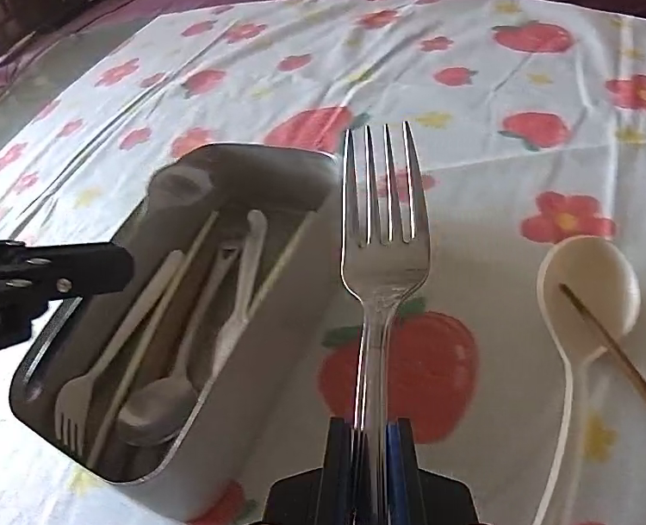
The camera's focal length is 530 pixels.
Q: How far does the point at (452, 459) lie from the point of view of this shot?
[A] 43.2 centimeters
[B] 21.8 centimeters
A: B
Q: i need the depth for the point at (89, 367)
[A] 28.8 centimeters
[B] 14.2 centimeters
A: A
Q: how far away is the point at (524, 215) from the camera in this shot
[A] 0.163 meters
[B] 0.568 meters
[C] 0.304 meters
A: C
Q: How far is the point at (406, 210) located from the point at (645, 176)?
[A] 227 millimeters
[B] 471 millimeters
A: A
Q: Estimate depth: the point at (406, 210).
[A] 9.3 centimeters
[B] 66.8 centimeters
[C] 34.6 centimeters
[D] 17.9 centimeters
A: D
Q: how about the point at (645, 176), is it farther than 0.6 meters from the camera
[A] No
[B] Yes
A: A
